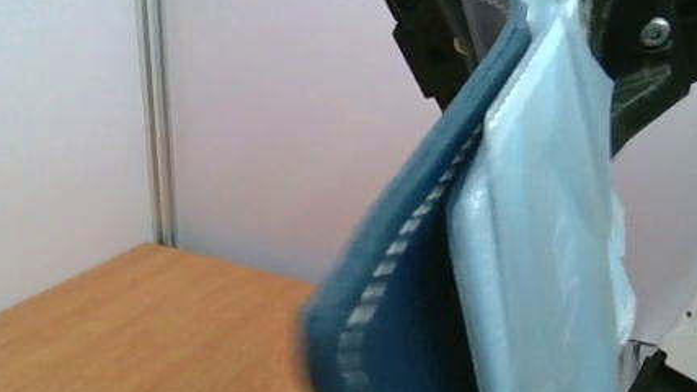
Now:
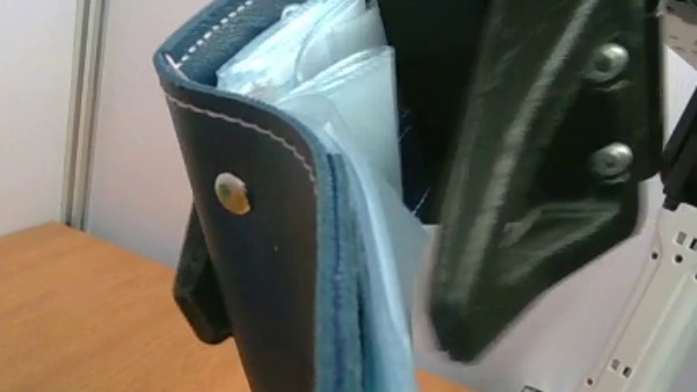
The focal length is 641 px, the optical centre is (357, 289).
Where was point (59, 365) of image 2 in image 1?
[166, 371]
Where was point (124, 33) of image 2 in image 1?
[184, 54]
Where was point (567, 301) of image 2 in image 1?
[658, 245]
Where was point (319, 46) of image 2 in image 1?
moved
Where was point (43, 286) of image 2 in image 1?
[144, 302]
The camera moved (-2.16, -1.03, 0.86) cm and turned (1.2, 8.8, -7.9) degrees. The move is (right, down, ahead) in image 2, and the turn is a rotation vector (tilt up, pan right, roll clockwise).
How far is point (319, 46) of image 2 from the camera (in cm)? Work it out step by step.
In image 1: it moved, so can't triangulate
Estimated depth ≈ 13.7 cm
